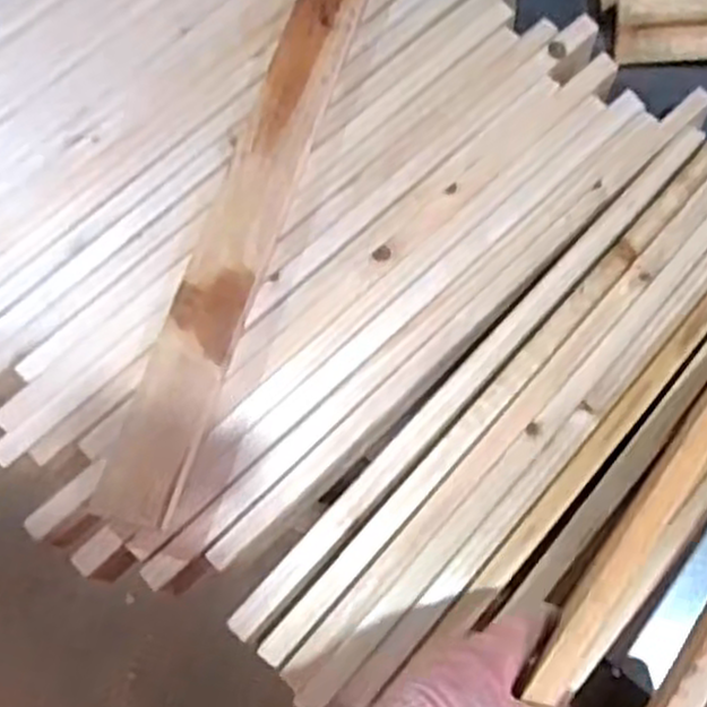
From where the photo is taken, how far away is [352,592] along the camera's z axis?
551 millimetres

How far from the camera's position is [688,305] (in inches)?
23.96

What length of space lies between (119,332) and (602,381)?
343mm

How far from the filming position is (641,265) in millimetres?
621

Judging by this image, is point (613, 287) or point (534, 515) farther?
point (613, 287)

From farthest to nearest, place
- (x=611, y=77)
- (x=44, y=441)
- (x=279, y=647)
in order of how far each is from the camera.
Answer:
(x=611, y=77), (x=44, y=441), (x=279, y=647)

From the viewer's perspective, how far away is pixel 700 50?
28.37 inches

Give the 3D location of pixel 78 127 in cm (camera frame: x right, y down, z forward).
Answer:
(-20.4, -16.7, 68.7)

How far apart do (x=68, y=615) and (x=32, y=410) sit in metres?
0.84

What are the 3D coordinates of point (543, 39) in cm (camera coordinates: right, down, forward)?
(15.2, -24.7, 69.4)

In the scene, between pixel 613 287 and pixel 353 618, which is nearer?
pixel 353 618

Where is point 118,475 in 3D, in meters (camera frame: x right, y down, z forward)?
(-0.154, 0.082, 0.577)

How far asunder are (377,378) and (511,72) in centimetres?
27.2

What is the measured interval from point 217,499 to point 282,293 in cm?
15.2

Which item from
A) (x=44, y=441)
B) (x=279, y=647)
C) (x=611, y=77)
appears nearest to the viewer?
(x=279, y=647)

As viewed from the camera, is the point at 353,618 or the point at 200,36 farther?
the point at 200,36

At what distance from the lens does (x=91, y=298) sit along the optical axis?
0.64m

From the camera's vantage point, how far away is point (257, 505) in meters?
0.57

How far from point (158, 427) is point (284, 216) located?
0.18m

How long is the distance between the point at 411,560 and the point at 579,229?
0.28m

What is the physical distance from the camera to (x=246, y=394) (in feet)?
1.95

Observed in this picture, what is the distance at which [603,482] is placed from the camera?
56.3 cm

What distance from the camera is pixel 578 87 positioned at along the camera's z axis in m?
0.68
